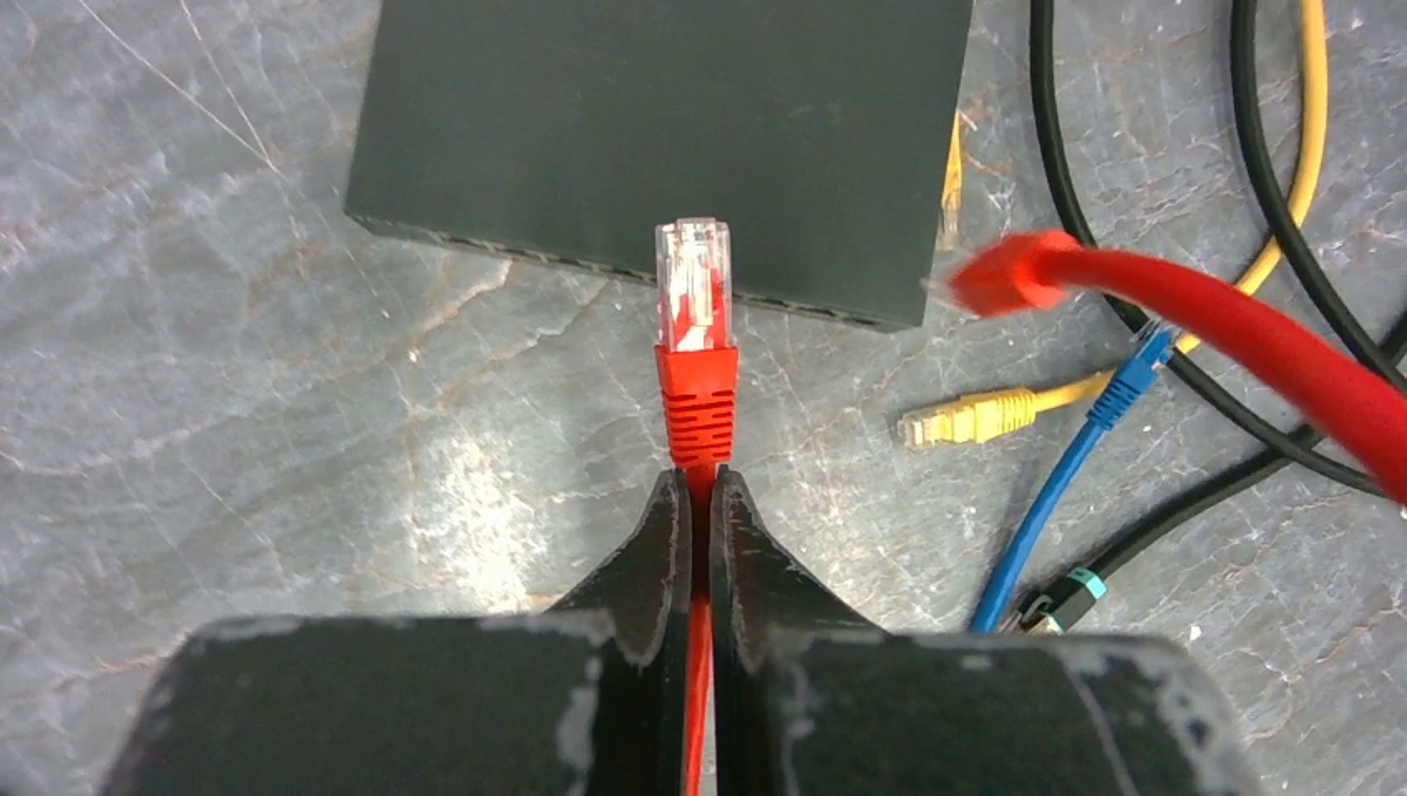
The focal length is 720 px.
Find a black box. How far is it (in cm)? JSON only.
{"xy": [573, 120], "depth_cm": 18.9}
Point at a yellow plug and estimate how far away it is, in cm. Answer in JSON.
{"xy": [984, 415], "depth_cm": 22.2}
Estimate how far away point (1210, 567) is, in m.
0.249
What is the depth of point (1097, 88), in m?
0.242
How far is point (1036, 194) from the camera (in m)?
0.239
